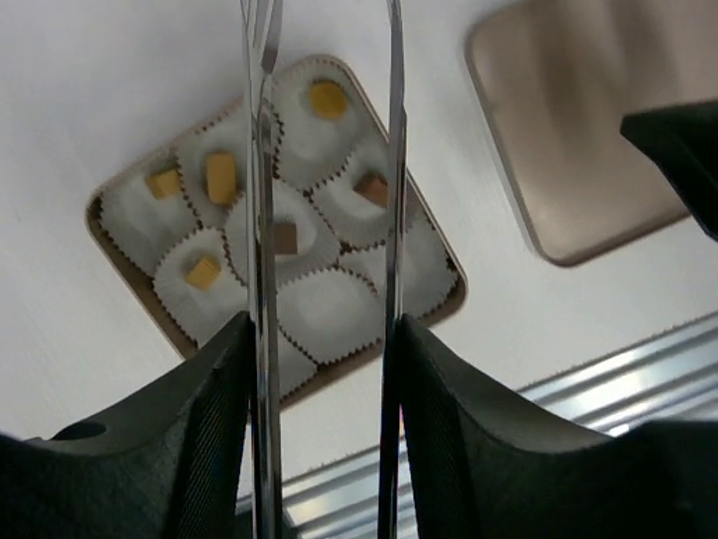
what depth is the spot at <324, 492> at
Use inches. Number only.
17.8
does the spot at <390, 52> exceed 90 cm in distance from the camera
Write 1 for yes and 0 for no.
0
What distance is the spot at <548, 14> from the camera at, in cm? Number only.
36.0
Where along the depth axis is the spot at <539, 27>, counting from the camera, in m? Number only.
0.362
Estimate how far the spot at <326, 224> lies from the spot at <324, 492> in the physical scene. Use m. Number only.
0.232
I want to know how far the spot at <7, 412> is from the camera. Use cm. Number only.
41.0
